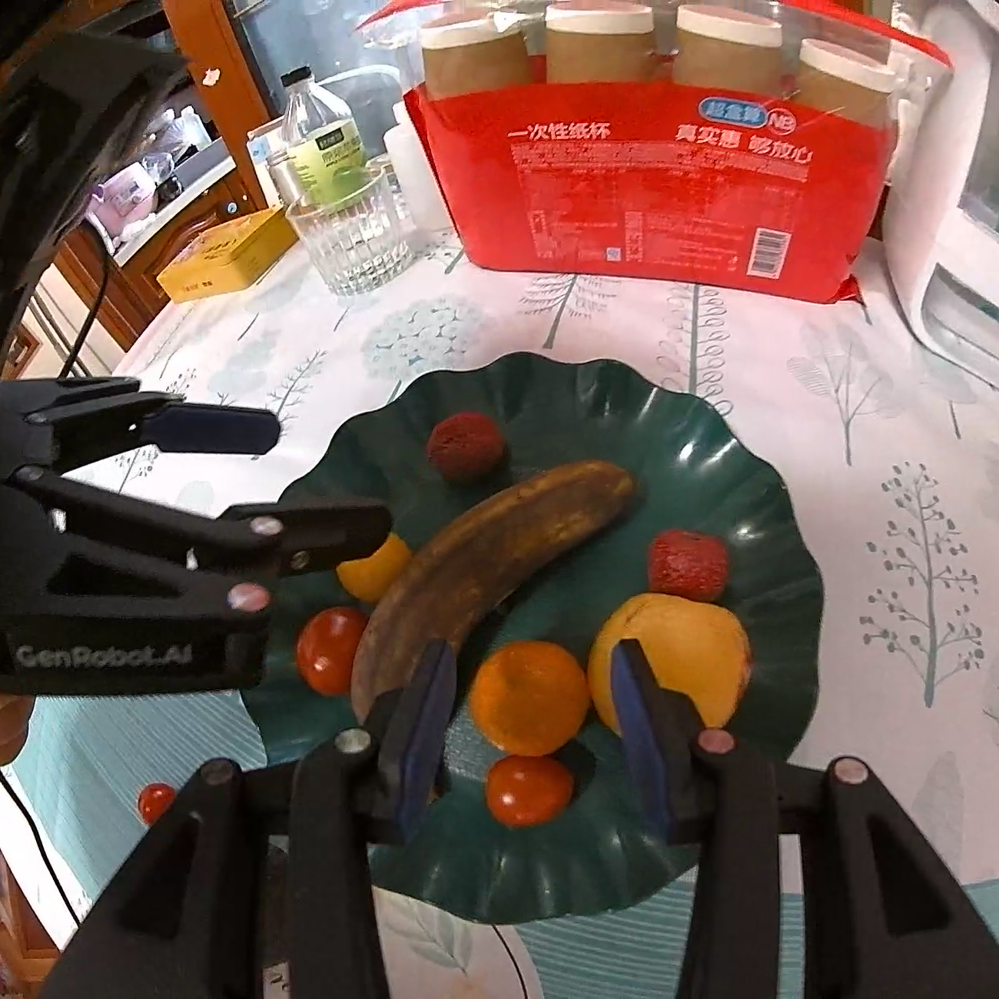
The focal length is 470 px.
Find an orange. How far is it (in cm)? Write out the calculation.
Pixel: (528, 691)
Endpoints: (469, 698), (589, 698)
Size in the image = 589 − 469 = 120 px
Actual size ≈ 4.0 cm
Depth = focal length × actual size / size in the image = 470 × 4.0 / 120 = 15.7 cm
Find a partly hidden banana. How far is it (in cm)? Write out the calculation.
Pixel: (532, 522)
Endpoints: (352, 671), (603, 461)
Size in the image = √((603 − 352)² + (671 − 461)²) = 327 px
Actual size ≈ 12.3 cm
Depth = focal length × actual size / size in the image = 470 × 12.3 / 327 = 17.7 cm
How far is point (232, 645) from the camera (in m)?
0.07
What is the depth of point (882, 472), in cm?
19.6
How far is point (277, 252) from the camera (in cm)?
39.0
